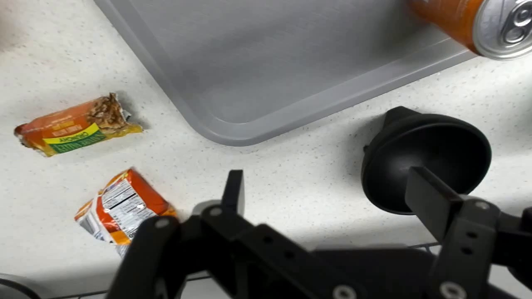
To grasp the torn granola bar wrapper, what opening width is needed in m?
0.043 m
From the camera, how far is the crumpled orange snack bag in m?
0.370 m
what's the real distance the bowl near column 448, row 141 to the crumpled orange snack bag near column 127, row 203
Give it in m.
0.372 m
